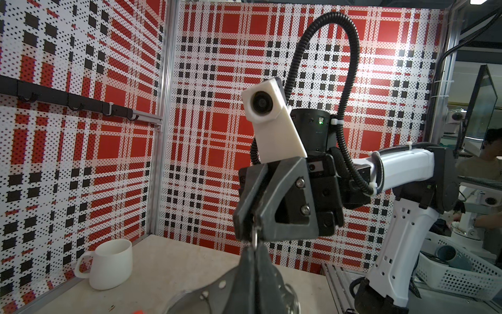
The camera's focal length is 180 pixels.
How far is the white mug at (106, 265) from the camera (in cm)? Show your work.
True size: about 11.1 cm
Opposite edges: (97, 247), (117, 285)
Size in pixels = sqrt((117 - 97)^2 + (285 - 247)^2) = 43 px
Depth = focal length * true size / size in pixels = 180 * 11.1 / 43 = 46.5 cm
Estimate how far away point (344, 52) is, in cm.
64.7
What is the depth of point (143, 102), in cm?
67.0
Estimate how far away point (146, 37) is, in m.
0.63
